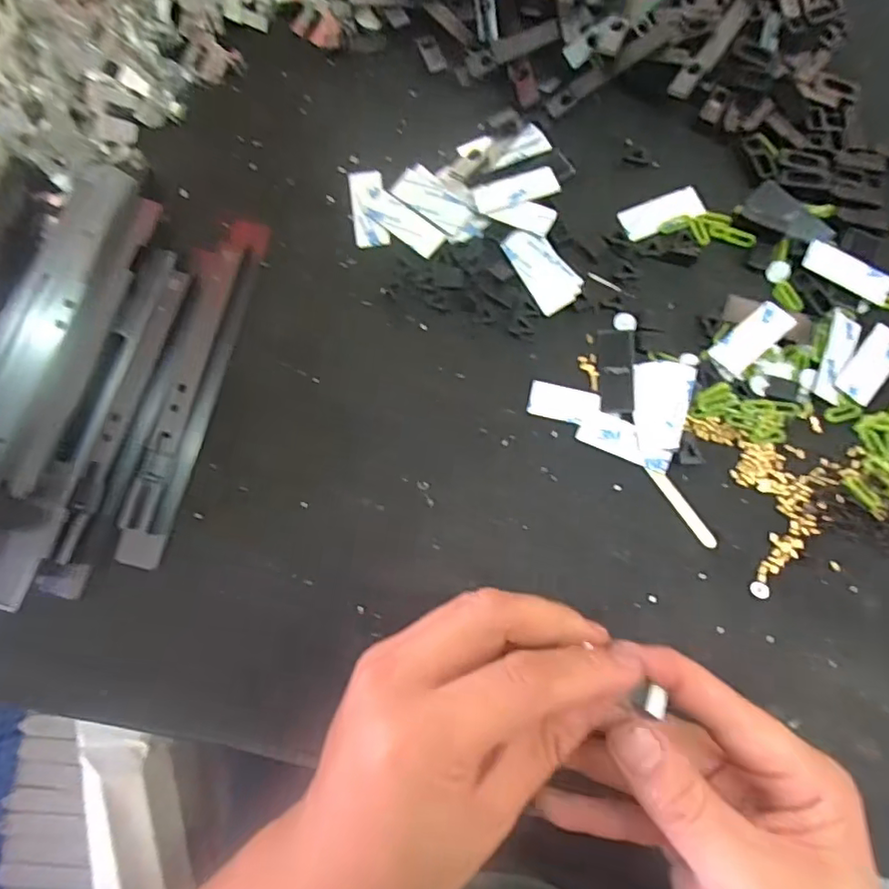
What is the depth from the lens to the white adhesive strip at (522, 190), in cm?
33.5
